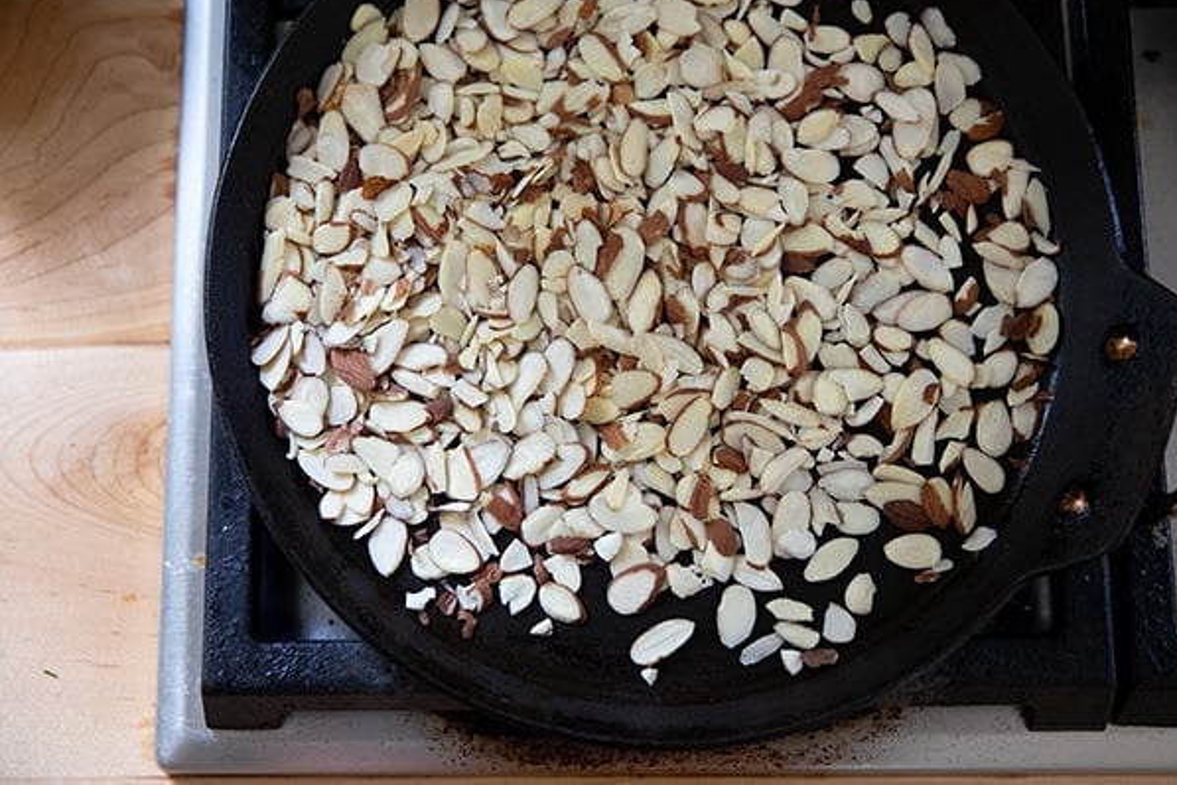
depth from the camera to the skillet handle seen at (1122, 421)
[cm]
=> 75.7
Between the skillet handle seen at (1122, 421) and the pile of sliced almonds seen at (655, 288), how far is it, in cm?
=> 15.2
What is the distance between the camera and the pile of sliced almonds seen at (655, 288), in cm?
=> 77.7
